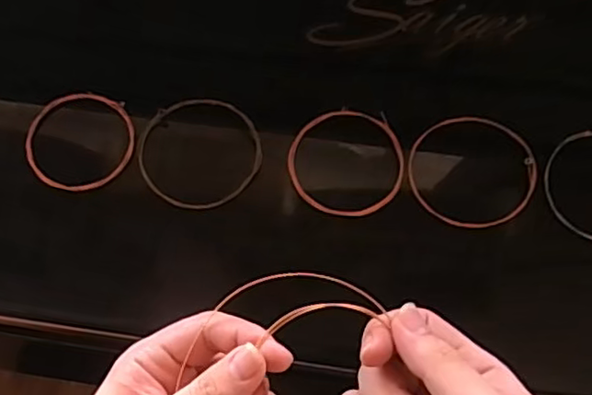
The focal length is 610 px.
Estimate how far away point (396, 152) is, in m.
0.38
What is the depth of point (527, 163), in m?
0.37
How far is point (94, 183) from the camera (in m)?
0.39
